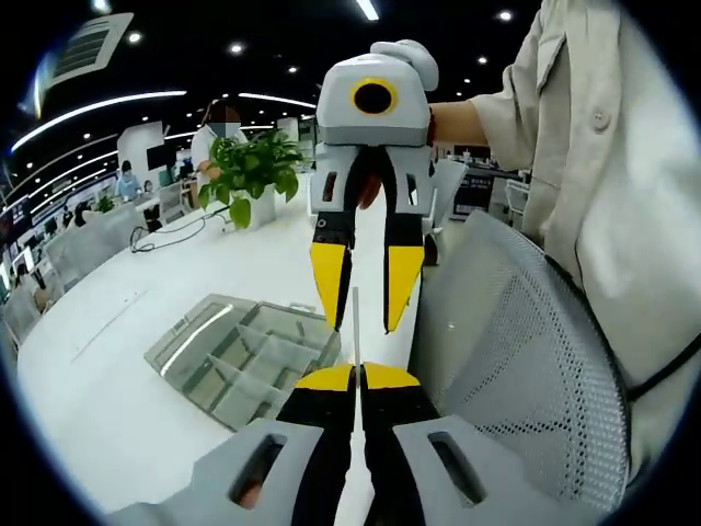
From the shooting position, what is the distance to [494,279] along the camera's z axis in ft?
0.684

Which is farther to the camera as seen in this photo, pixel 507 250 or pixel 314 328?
pixel 314 328

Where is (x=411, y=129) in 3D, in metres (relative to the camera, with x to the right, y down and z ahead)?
(0.037, -0.089, 0.135)

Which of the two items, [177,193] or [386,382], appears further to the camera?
[177,193]

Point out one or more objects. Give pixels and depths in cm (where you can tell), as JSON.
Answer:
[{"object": "box", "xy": [287, 318], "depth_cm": 27.2}, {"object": "chair", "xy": [516, 362], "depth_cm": 13.4}, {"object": "divider", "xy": [355, 311]}]

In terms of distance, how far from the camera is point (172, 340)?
9.14 inches

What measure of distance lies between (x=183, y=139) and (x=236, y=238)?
575.0cm

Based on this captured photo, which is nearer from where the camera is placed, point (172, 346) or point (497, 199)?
point (172, 346)

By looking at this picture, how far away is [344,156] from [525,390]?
213mm

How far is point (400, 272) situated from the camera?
0.124m

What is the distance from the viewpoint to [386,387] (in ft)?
0.286

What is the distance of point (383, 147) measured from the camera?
154 mm

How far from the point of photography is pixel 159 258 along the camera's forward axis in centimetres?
53.2

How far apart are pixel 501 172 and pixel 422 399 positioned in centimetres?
282.2

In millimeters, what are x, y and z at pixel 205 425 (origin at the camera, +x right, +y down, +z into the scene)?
(-161, 174, 159)

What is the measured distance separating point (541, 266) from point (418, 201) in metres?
0.126

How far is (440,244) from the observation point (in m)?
1.120

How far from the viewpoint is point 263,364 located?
24.5 cm
